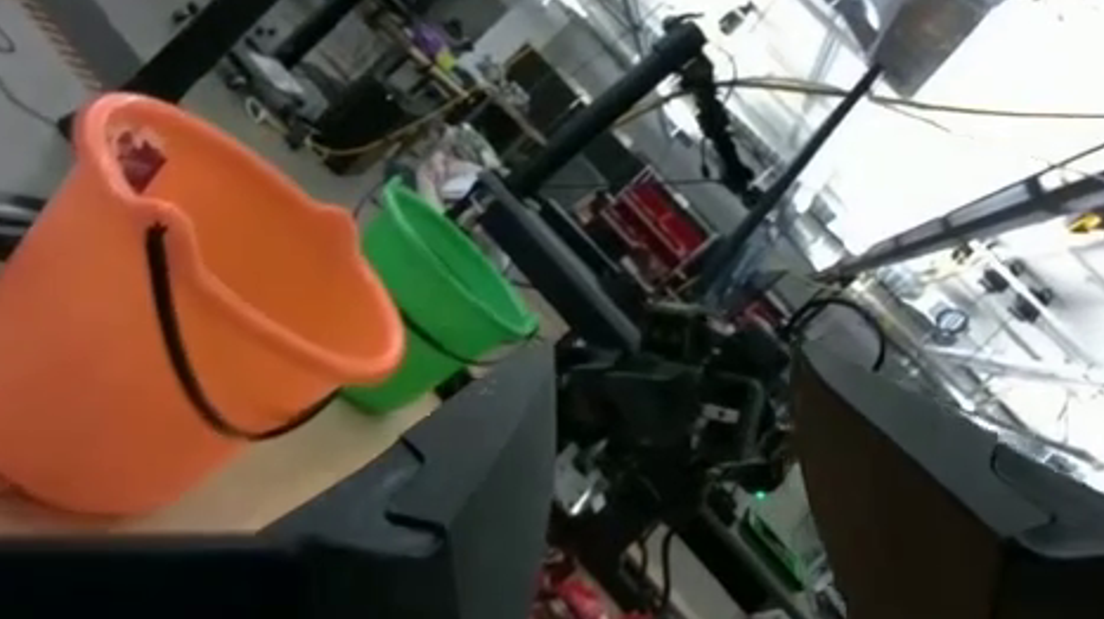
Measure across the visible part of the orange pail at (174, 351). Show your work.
Physical size ~ 18.1 cm
Edges: (83, 512), (277, 173)
Apparent size = sqrt((277 - 83)**2 + (512 - 173)**2) = 391 px
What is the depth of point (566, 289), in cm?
111.4
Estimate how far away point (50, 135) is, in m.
2.319
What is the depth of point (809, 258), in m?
4.759
